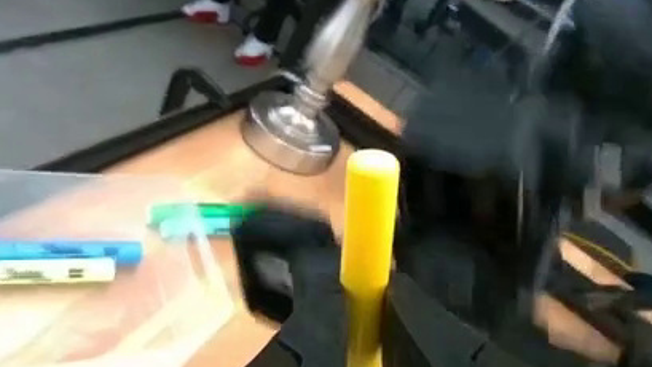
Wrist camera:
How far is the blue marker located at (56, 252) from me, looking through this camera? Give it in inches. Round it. 15
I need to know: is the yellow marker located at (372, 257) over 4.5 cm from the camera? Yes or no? Yes.
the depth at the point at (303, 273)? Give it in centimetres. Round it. 20
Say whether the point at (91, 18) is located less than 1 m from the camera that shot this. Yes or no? No.
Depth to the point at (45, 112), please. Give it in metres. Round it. 1.80
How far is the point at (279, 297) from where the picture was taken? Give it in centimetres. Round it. 24
